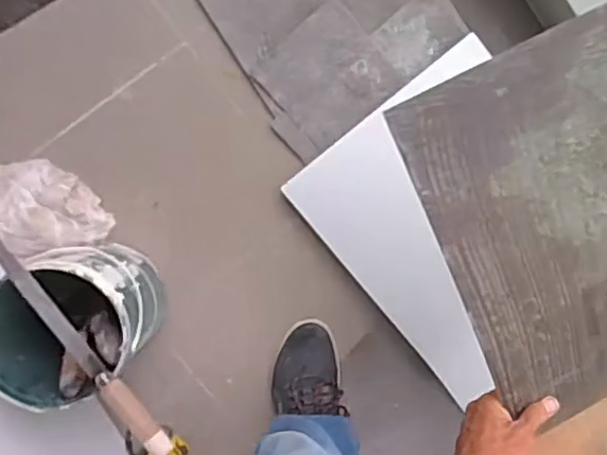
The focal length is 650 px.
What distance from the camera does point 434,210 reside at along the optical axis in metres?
0.493

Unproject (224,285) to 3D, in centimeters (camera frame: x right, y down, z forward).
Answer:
(-11.0, 8.6, 99.3)

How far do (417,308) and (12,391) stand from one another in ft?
1.708

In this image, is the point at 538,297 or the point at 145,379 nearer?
the point at 538,297

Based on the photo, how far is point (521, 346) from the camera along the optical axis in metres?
0.552

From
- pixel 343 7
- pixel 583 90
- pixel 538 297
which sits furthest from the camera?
pixel 343 7

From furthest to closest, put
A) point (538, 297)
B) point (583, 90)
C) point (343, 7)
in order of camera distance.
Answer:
point (343, 7) → point (538, 297) → point (583, 90)

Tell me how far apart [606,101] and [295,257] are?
57.8cm

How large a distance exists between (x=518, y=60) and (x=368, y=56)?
18.95 inches

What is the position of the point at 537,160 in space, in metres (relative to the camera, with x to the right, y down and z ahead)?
(0.186, -0.053, 0.493)

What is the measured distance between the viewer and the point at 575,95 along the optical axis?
1.583 feet

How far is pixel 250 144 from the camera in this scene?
3.142 ft

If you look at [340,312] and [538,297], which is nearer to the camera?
[538,297]

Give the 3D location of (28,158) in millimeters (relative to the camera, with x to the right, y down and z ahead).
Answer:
(-370, -95, 965)

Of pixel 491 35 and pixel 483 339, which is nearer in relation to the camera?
pixel 483 339

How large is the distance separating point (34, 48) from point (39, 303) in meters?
0.378

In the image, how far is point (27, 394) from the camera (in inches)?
32.60

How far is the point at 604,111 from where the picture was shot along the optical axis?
489mm

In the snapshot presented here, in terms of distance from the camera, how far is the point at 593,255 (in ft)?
1.740

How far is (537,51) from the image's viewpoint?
0.466 meters

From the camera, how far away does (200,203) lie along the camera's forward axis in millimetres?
970

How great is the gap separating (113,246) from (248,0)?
1.265 ft

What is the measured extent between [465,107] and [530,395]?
0.287 m
